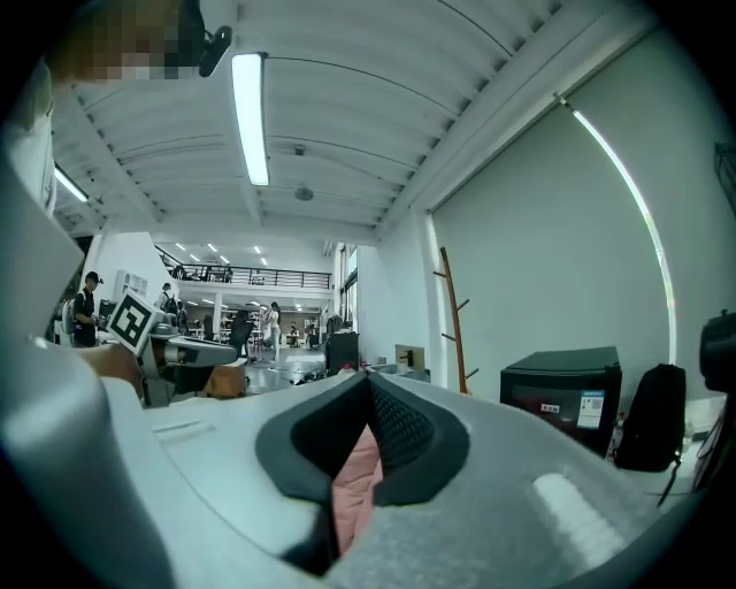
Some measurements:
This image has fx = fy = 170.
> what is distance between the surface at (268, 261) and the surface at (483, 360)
4.66 meters.
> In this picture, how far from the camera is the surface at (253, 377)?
2.54 meters.
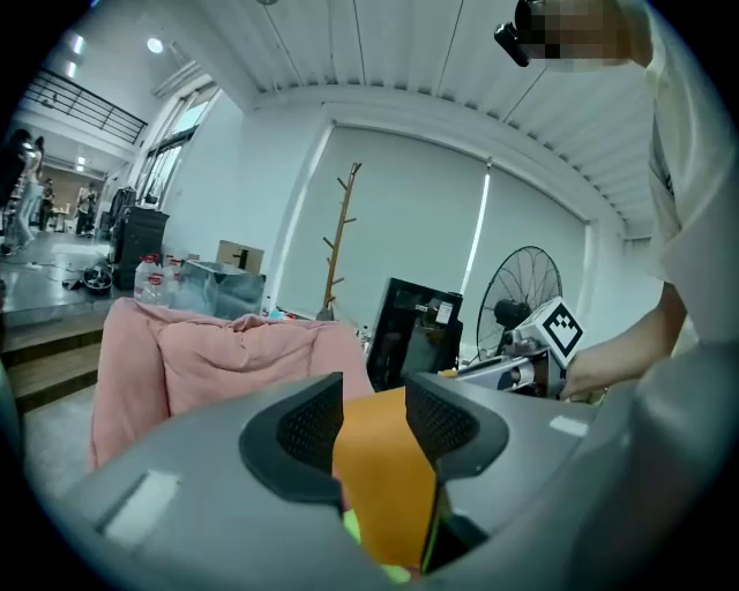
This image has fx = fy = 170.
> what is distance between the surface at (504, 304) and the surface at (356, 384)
0.90 meters.
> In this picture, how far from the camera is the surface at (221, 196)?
1.35 meters.
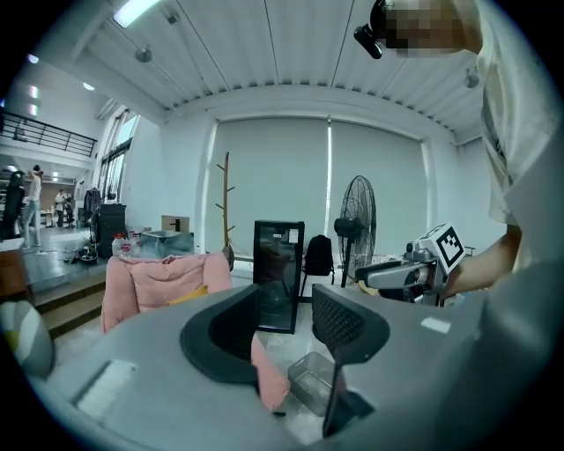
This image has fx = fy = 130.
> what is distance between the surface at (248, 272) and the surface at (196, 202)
1.17 meters.
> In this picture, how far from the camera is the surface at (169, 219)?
1.58 meters.
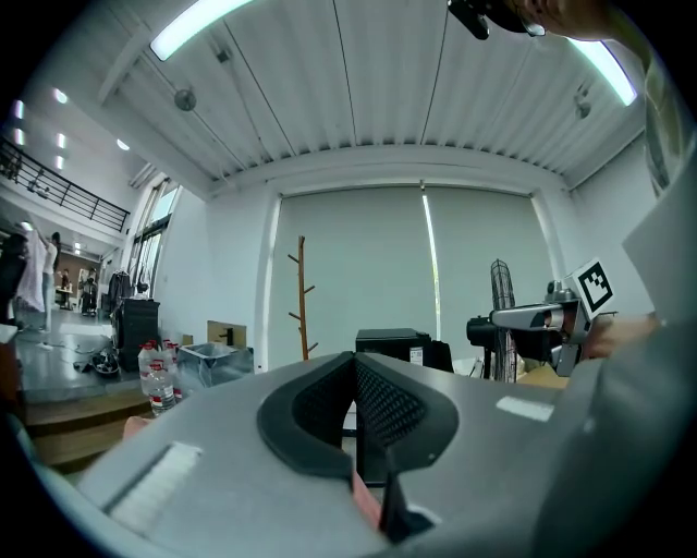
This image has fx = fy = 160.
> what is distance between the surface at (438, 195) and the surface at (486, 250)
0.81 meters.
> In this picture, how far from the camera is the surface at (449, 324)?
1.41 meters.
